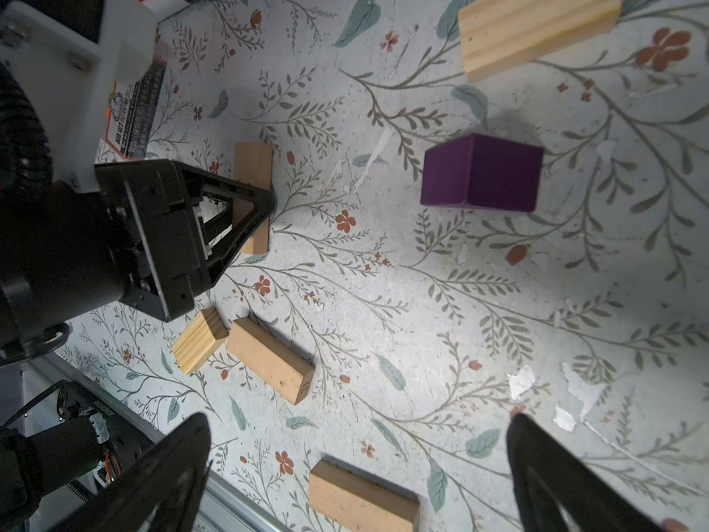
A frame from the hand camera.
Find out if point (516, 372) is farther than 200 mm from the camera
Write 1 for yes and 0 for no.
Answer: 0
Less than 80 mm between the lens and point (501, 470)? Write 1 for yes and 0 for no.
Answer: 0
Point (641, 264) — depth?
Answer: Point (641, 264) lies at roughly 127 mm from the camera.
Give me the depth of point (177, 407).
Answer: Point (177, 407) is at a depth of 310 mm.
